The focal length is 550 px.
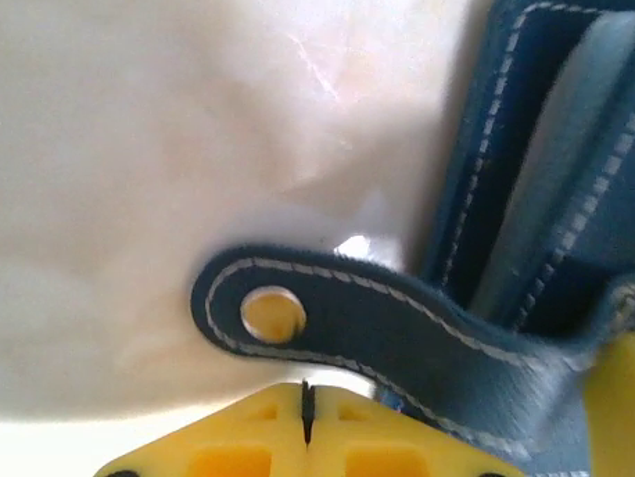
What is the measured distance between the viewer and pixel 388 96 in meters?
0.077

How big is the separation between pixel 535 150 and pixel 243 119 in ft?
0.138

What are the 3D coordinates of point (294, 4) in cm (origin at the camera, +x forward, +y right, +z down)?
(6.6, -0.3, -2.9)

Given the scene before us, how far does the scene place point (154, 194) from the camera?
0.073 m

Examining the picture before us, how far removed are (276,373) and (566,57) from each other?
6.9 cm

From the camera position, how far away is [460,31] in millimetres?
76

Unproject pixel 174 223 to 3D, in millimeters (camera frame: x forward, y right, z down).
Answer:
(76, -20, -2)

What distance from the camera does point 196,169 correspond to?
0.240 feet

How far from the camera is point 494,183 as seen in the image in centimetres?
8.4

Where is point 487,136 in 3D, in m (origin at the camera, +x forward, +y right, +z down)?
(0.080, 0.025, -0.015)

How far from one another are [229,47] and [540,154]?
4.6 cm

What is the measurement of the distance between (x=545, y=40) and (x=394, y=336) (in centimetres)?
4.6

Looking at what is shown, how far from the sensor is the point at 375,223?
0.089m

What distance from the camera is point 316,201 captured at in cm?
8.3

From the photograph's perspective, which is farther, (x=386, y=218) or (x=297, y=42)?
(x=386, y=218)

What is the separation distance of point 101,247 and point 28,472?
0.046 meters

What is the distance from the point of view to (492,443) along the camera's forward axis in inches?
3.24

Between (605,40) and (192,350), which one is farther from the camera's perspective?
(192,350)

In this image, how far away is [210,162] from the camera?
73 millimetres
